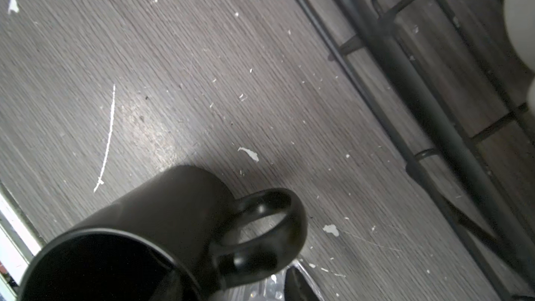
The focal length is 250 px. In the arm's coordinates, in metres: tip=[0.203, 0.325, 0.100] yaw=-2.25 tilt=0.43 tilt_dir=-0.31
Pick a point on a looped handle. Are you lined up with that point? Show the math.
Looped handle: at (247, 262)
Where the gripper would land: (234, 270)
Error right in the image: about 0.005 m
Error up in the image: about 0.003 m
Image right, in the arm's axes = (cos(yaw), sin(yaw)) = (cos(-2.25), sin(-2.25)) = (-0.628, -0.778)
Image up, in the arm's axes = (-sin(yaw), cos(yaw)) = (0.778, -0.628)
Move = error right * image right + error up * image up = 0.005 * (-0.628, -0.778) + 0.003 * (0.778, -0.628) = (-0.001, -0.006) m
New position = tip + move = (0.203, 0.325) + (-0.001, -0.006) = (0.202, 0.319) m
Length of the move = sqrt((-0.001)^2 + (-0.006)^2) = 0.006 m
Lined up (within 0.02 m)? 0.006 < 0.02, so yes
